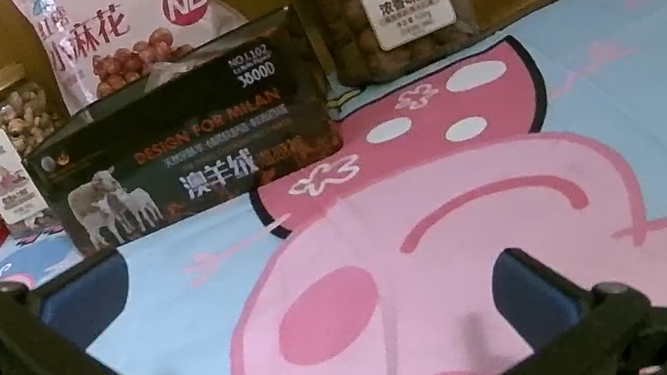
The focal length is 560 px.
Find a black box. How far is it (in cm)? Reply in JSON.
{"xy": [145, 158], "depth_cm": 33.8}
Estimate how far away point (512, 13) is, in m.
0.396
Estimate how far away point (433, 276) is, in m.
0.198
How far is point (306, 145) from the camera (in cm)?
33.5
